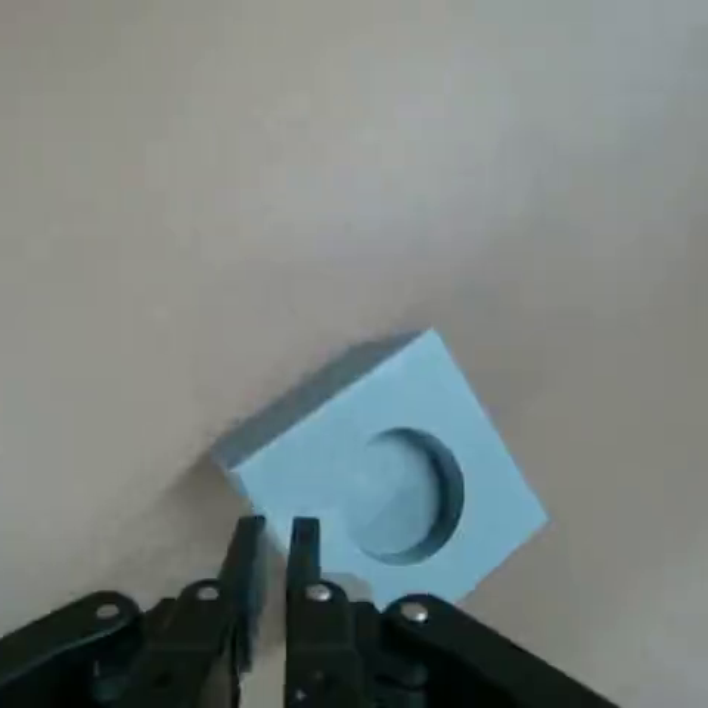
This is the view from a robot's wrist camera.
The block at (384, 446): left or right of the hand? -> right
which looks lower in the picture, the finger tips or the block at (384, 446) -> the finger tips
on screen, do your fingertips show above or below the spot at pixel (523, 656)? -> above
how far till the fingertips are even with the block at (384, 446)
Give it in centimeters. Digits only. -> 6.8
